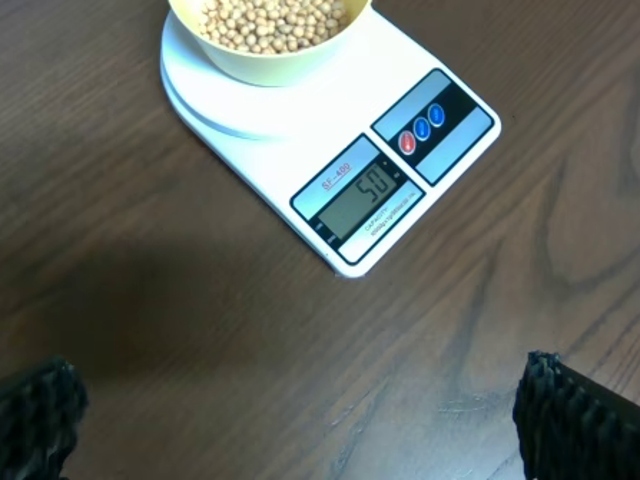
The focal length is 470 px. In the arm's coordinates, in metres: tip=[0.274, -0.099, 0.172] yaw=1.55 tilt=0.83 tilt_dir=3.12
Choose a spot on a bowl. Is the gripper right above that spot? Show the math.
Bowl: pixel (289, 69)
Going straight down, the gripper lands at: (302, 399)
Offset right in the image ≈ -0.009 m
Offset up in the image ≈ 0.170 m
Image right, in the arm's axes = (cos(yaw), sin(yaw)) = (cos(1.55), sin(1.55)) = (0.021, 1.000)
Image up, in the arm's axes = (-sin(yaw), cos(yaw)) = (-1.000, 0.021)
Move = offset right × image right + offset up × image up = -0.009 × (0.021, 1.000) + 0.170 × (-1.000, 0.021) = (-0.170, -0.005) m
New position = tip + move = (0.274, -0.099) + (-0.170, -0.005) = (0.104, -0.104) m
Length of the move = √((-0.170)² + (-0.005)²) = 0.170 m
Lined up (within 0.02 m)? 0.170 ≥ 0.02, so no
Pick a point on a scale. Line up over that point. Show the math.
Scale: pixel (352, 144)
Going straight down, the gripper lands at: (302, 399)
Offset right in the image ≈ 0.030 m
Offset up in the image ≈ 0.149 m
Image right, in the arm's axes = (cos(yaw), sin(yaw)) = (cos(1.55), sin(1.55)) = (0.021, 1.000)
Image up, in the arm's axes = (-sin(yaw), cos(yaw)) = (-1.000, 0.021)
Move = offset right × image right + offset up × image up = 0.030 × (0.021, 1.000) + 0.149 × (-1.000, 0.021) = (-0.148, 0.033) m
New position = tip + move = (0.274, -0.099) + (-0.148, 0.033) = (0.126, -0.066) m
Length of the move = √((-0.148)² + 0.033²) = 0.152 m
Lined up before the move (within 0.02 m)? 0.152 ≥ 0.02, so no
